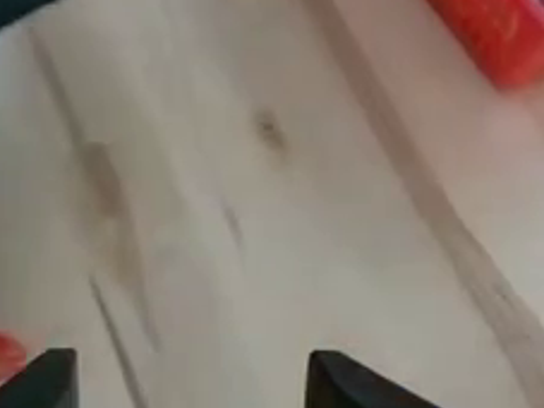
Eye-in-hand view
The Euclidean distance from the surface at (5, 291) to the surface at (70, 54) measures ten centimetres.
The Euclidean distance from the surface at (135, 183) to the surface at (300, 61) measures eight centimetres.
The Euclidean distance from the surface at (166, 217) to the surface at (379, 301) measures eight centimetres.
The distance from the camera to the surface at (324, 133) is thirty-one centimetres.
